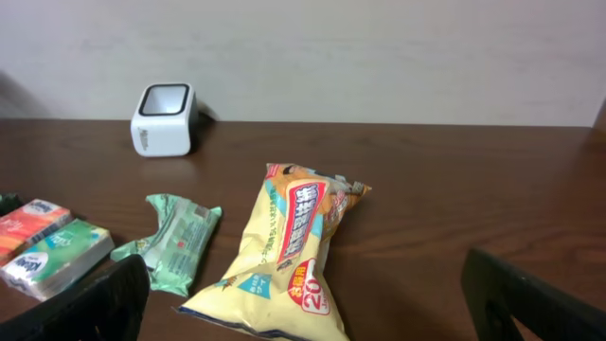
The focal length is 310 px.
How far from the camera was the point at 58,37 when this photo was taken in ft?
1.727

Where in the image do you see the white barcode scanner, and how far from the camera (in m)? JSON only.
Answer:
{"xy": [163, 119], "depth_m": 0.452}

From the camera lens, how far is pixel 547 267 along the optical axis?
0.300 metres

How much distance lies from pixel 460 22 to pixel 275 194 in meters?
0.423

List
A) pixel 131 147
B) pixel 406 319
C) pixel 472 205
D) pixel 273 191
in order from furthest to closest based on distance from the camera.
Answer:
pixel 131 147, pixel 472 205, pixel 273 191, pixel 406 319

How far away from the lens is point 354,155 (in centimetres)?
48.9

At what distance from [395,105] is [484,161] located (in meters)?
0.178

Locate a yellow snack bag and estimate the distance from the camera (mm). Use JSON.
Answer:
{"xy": [294, 256], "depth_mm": 247}

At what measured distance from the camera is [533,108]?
554 millimetres

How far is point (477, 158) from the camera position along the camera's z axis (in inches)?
18.80

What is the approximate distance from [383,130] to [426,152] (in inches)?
3.90

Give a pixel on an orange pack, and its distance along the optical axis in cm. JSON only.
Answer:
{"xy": [27, 223], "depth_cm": 31.2}

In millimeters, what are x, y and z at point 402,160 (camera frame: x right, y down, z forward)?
(158, -13, 473)

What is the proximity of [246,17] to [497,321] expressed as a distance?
52.3 cm

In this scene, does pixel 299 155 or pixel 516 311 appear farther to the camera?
pixel 299 155

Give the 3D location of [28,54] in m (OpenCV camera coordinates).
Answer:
(-0.486, -0.205, 0.545)

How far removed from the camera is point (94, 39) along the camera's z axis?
1.723 feet

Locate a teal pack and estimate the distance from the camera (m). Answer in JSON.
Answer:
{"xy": [57, 256], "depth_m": 0.271}

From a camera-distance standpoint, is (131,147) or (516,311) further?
(131,147)

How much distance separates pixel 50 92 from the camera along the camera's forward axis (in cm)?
58.2

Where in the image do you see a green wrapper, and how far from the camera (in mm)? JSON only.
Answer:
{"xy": [175, 241], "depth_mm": 286}

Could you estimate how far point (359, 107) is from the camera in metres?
0.569
